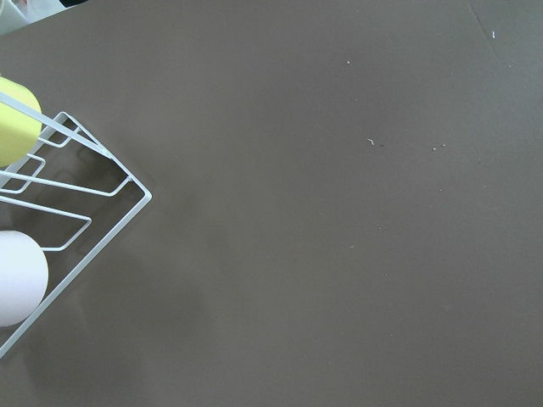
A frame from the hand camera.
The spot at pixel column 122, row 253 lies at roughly 40.6cm from the camera.
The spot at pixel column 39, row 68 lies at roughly 44.2cm from the camera.
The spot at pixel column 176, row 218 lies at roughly 40.5cm from the camera.
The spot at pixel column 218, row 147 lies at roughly 41.0cm from the camera.
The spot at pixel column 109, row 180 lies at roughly 41.5cm from the camera.
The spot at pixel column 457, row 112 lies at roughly 39.2cm from the camera.
